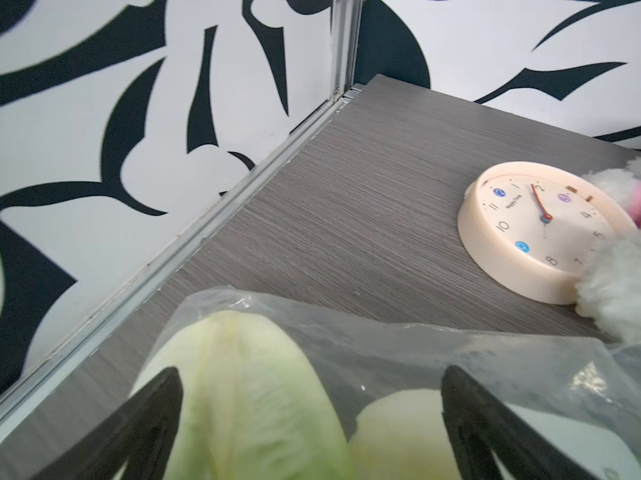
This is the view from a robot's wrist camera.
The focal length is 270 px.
How far is pixel 53,307 from where the picture was taken (meters)? 0.222 meters
please estimate depth for pixel 449,176
Use meters. 0.310 meters
what is distance of pixel 75,352 to the camera
Use meters. 0.230 meters
